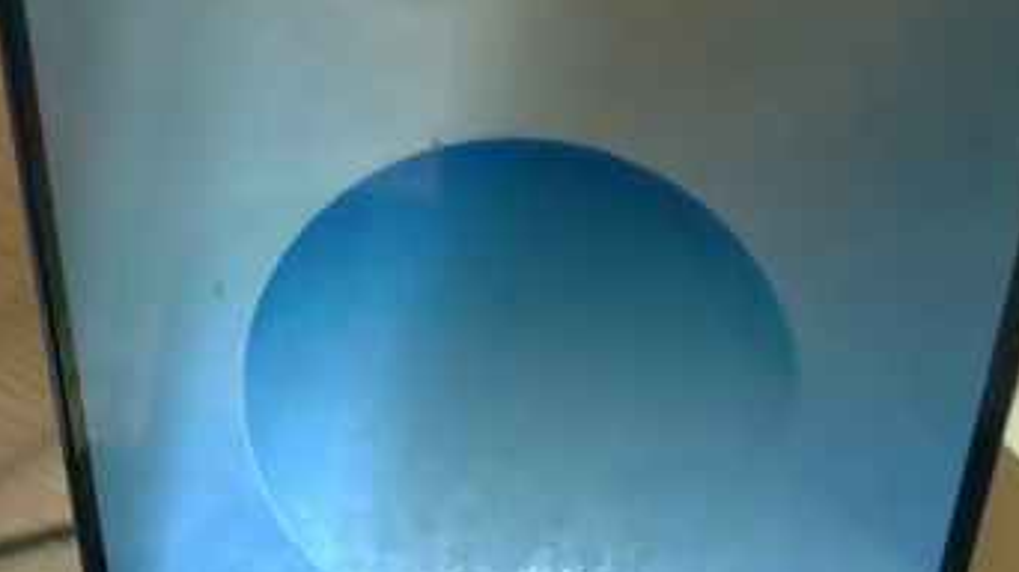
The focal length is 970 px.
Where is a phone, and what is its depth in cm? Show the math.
Pixel: (546, 126)
Endpoints: (55, 363), (1017, 363)
Size in pixels = 1017 − 55 = 962 px
True size ≈ 7.8 cm
Distance from the camera = focal length × true size ÷ size in pixels = 970 × 7.8 ÷ 962 = 7.9 cm
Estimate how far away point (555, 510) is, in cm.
8.1
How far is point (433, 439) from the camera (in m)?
0.080
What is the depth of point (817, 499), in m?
0.080
